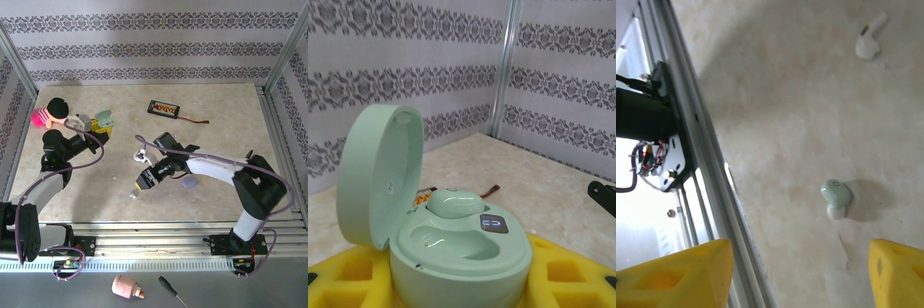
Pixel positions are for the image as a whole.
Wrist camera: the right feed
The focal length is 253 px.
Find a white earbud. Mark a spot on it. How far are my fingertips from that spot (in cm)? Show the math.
Where the fingertips would meet: pixel (800, 251), depth: about 9.3 cm
White earbud: pixel (869, 42), depth: about 17.1 cm
Ahead = object depth - fingertip depth = 17.1 - 9.3 = 7.8 cm
Right of the fingertips: about 4.8 cm
Down from the fingertips: about -11.4 cm
Total distance = sqrt(ahead^2 + right^2 + down^2) = sqrt(7.8^2 + 4.8^2 + (-11.4)^2) = 14.6 cm
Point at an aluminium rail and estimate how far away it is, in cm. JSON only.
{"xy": [702, 160], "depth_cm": 30.0}
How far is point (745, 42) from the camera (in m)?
0.270
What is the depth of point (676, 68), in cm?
36.9
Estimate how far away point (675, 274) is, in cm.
7.1
